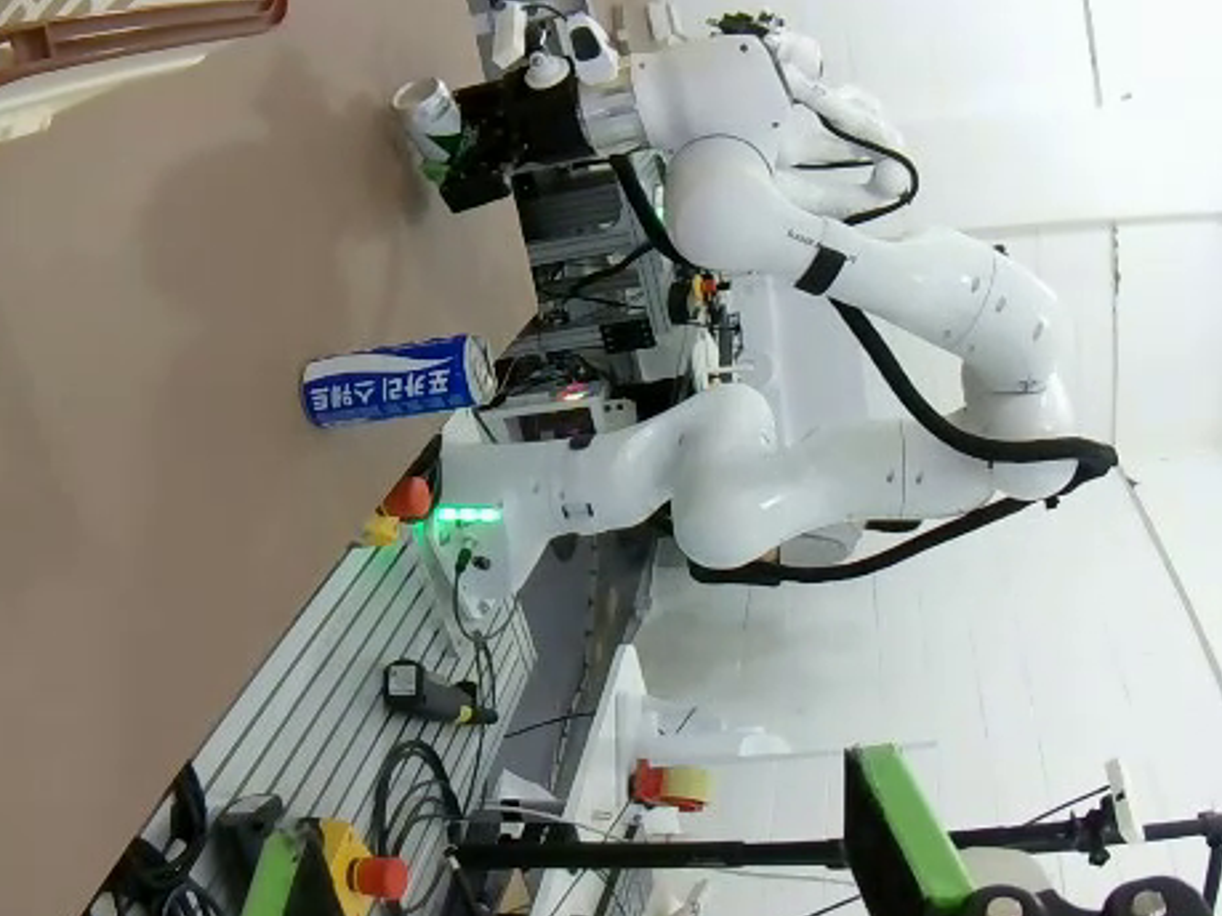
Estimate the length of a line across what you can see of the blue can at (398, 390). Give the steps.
Actual size: about 5.0 cm
Endpoints: (392, 348), (403, 416)
Size in the image = sqrt((403 - 392)^2 + (416 - 348)^2) = 69 px
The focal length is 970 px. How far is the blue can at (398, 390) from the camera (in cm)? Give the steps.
Depth = focal length * actual size / size in the image = 970 * 5.0 / 69 = 70.3 cm
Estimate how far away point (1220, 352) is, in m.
3.279
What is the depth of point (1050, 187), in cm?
321.4
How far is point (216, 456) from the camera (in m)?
0.624
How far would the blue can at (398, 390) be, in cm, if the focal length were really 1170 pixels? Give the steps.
Depth = focal length * actual size / size in the image = 1170 * 5.0 / 69 = 84.8 cm
